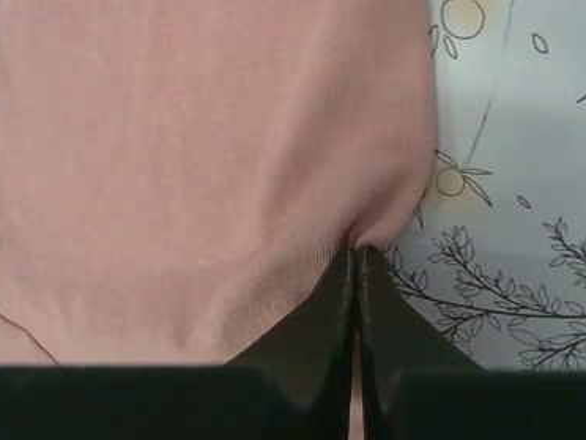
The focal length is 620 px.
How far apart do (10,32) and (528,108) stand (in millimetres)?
145

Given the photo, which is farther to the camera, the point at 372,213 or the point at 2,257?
the point at 2,257

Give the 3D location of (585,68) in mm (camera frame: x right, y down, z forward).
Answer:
(60, -31, 119)

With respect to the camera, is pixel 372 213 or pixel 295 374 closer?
pixel 295 374

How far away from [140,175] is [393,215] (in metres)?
0.073

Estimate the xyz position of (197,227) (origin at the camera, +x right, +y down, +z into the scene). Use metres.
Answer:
(-0.025, 0.002, 0.171)

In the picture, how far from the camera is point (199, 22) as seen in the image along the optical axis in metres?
0.154

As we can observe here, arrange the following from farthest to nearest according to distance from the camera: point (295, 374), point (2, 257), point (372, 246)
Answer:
point (2, 257)
point (372, 246)
point (295, 374)

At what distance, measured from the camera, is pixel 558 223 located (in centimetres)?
13.0

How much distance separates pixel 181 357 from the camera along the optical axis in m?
0.184

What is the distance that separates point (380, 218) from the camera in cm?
14.6

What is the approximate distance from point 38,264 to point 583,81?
0.534 feet

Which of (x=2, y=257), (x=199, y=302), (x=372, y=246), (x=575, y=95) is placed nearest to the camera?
(x=575, y=95)

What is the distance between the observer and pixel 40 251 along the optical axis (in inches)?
7.76

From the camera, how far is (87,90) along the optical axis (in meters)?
0.175

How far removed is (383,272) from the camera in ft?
0.411

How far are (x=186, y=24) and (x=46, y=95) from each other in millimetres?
52

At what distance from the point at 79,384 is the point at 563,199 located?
117mm

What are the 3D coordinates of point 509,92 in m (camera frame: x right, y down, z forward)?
(0.046, -0.027, 0.127)

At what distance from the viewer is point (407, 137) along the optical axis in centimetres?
13.7

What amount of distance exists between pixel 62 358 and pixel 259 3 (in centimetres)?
12.8

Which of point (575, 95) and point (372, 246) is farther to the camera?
point (372, 246)

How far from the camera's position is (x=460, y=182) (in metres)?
0.137
